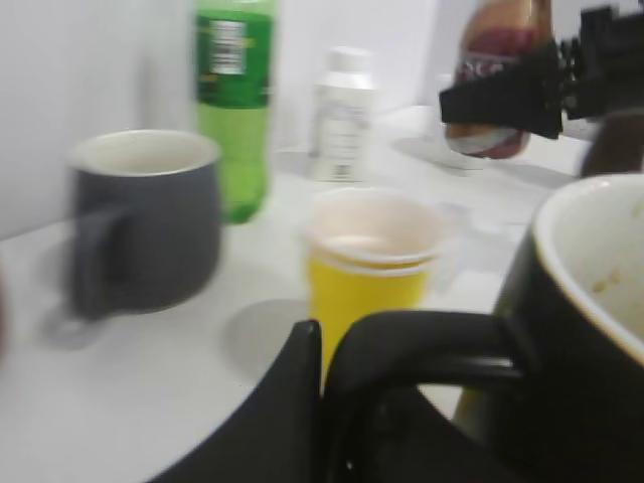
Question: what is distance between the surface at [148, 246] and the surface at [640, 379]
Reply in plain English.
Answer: Somewhere around 24.7 centimeters.

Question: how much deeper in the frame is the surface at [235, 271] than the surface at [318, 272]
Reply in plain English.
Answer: About 11.5 centimeters further away.

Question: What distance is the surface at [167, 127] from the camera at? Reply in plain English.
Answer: Close to 44.2 centimeters.

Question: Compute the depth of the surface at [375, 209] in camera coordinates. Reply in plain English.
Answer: The depth is 26.3 centimeters.

